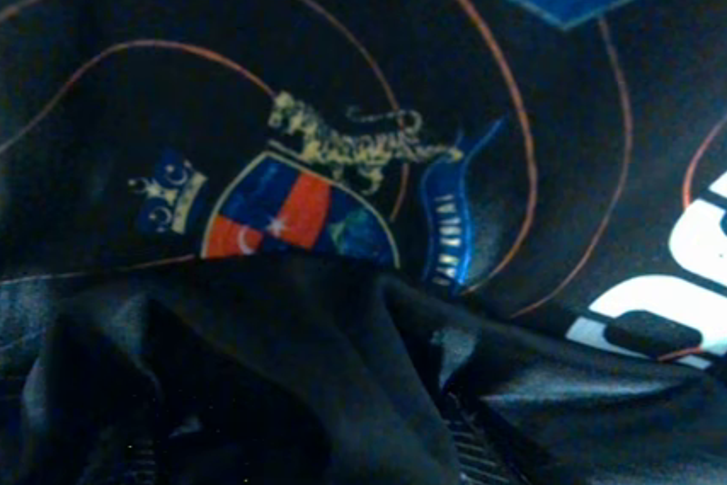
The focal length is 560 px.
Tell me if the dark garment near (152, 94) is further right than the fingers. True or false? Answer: False.
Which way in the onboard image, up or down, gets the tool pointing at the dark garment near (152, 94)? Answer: up
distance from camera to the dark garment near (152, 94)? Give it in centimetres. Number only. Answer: 6.8
